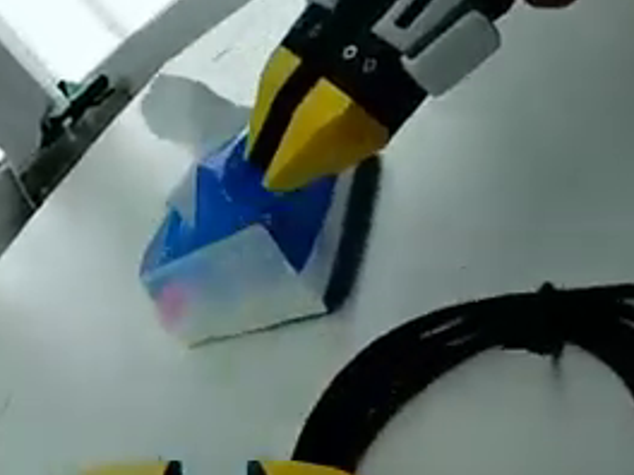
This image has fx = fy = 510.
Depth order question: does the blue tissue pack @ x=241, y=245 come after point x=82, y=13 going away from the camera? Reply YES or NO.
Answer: NO
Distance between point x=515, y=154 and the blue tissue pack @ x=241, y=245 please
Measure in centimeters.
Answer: I'd say 13.9 centimeters.
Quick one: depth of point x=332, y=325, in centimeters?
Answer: Its depth is about 22.8 centimeters.
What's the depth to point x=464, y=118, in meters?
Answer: I'd say 0.281 meters.
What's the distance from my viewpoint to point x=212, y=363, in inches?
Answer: Looks like 10.1 inches.
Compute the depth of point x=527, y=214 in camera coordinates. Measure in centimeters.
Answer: Somewhere near 20.1 centimeters.
